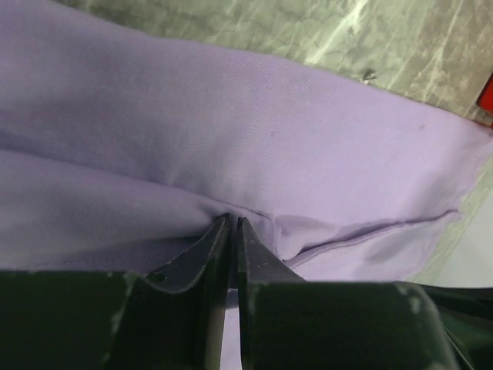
which way to nudge the arm for the lavender cloth at (137, 136), left or right
Answer:
left
What is the distance between the camera and the lavender cloth at (137, 136)?
Answer:
107 millimetres
